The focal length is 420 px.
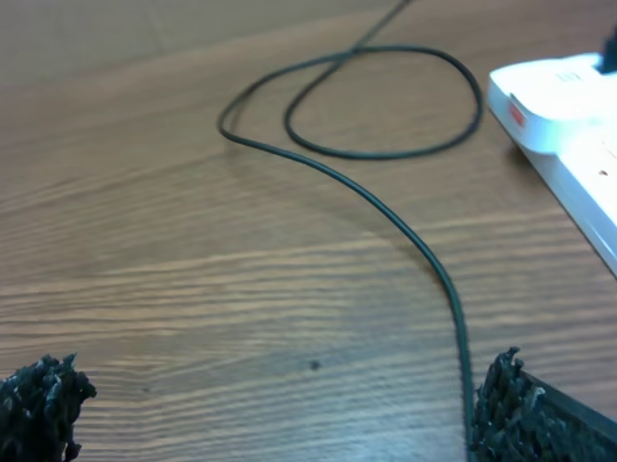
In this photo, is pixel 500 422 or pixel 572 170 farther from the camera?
pixel 572 170

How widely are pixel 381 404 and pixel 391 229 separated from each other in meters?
0.11

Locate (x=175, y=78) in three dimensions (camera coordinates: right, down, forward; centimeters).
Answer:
(-15.6, -17.8, 47.6)

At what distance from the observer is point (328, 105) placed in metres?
0.37

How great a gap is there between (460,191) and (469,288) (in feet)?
0.24

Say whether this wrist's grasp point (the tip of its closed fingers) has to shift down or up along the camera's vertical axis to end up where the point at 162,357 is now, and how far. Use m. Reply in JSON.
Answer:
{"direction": "down", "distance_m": 0.034}

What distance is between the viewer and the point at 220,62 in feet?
1.59

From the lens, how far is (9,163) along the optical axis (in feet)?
1.34

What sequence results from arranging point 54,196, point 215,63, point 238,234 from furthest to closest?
point 215,63
point 54,196
point 238,234

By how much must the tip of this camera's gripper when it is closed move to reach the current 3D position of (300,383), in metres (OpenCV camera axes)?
(0.002, 0.039, 0.106)

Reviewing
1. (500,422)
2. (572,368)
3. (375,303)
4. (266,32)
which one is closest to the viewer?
(500,422)

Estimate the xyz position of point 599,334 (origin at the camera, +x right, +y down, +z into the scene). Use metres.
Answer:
(0.130, 0.046, 0.195)

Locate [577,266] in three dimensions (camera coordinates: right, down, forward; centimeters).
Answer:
(13.7, 1.8, 22.0)

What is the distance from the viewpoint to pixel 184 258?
27.2 cm

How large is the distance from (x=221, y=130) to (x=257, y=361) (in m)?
0.22

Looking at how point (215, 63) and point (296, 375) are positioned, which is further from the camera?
point (215, 63)

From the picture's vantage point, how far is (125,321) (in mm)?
243

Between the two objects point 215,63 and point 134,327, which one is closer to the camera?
point 134,327

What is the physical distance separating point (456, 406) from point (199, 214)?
0.667 feet

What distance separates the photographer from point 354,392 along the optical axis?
0.19 meters

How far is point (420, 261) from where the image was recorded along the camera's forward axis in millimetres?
239

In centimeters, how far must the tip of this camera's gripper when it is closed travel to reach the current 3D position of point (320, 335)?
12.4

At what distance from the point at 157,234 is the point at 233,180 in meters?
0.07

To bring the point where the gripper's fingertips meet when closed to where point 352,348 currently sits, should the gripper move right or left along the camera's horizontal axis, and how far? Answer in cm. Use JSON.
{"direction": "right", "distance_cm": 2.8}

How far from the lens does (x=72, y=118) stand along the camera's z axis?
0.45 meters

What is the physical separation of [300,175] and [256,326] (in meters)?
0.13

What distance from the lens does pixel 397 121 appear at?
13.24 inches
